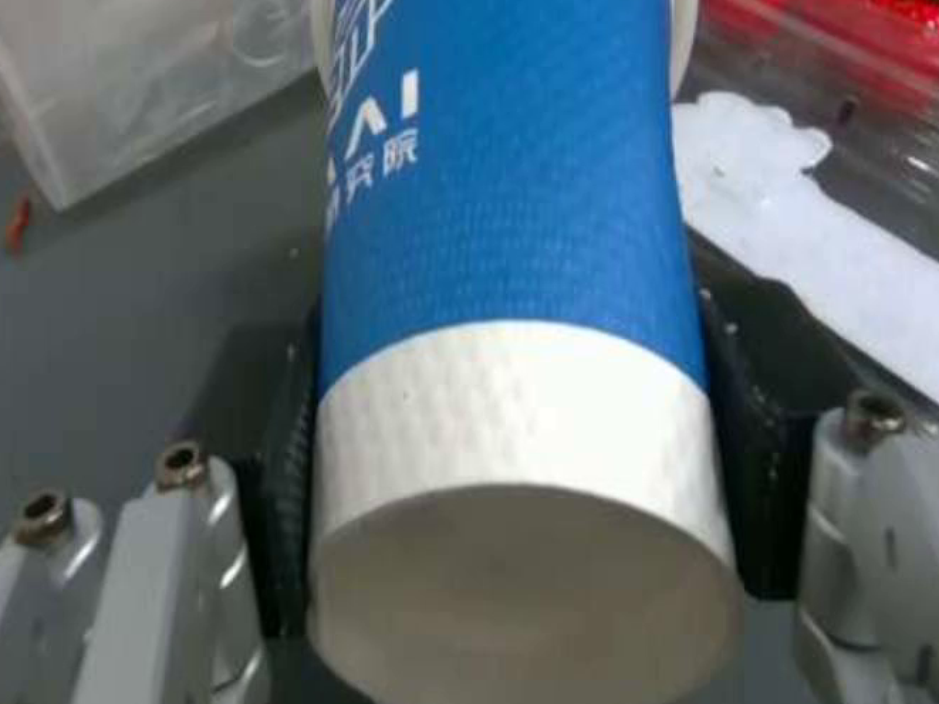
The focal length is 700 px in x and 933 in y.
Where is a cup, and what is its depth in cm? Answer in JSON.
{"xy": [520, 540], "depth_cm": 8.4}
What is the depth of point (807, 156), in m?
0.215
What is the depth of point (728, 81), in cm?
24.6
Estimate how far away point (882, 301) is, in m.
0.177
